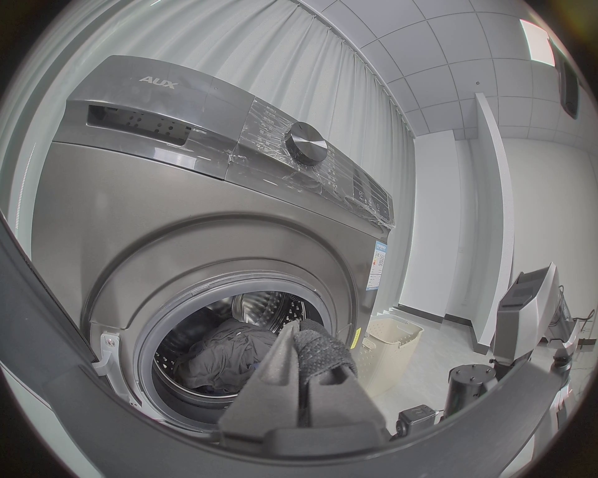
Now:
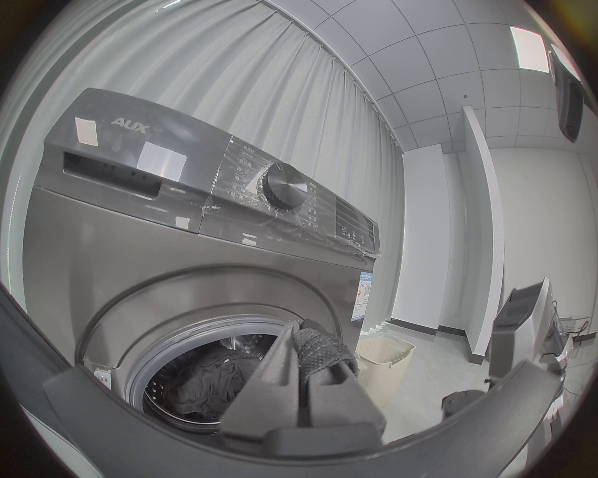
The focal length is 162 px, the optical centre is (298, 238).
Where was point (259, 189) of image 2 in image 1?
[283, 145]
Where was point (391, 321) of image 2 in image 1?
[399, 307]
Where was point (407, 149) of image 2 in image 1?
[419, 134]
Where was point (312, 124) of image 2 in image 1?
[322, 105]
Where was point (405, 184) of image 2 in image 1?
[416, 169]
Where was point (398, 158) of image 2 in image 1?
[409, 143]
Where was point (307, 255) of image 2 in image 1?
[327, 214]
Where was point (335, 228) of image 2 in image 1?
[352, 191]
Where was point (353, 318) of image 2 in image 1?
[368, 288]
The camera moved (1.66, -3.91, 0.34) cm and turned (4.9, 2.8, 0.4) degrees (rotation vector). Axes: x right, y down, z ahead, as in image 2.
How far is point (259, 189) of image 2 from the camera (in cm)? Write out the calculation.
Match in image 1: (283, 145)
Lens distortion: too large to triangulate
Estimated depth ≈ 17.7 cm
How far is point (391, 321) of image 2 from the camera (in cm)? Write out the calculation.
Match in image 1: (399, 307)
Lens distortion: too large to triangulate
Estimated depth ≈ 209.7 cm
